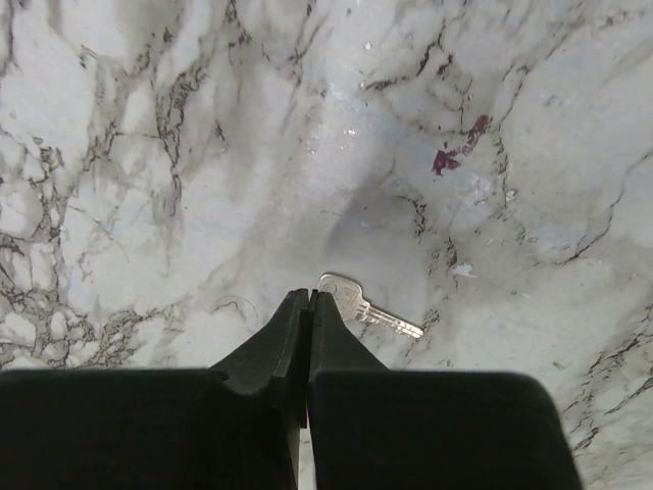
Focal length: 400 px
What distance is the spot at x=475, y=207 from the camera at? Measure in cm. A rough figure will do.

15 centimetres.

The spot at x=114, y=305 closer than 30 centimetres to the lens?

Yes.

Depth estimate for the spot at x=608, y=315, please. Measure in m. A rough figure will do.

0.16 metres.

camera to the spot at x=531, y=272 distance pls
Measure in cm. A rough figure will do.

16 centimetres.

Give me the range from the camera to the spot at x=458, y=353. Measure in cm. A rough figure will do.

18 centimetres.

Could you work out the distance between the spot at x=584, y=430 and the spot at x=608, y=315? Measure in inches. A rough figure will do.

3 inches.

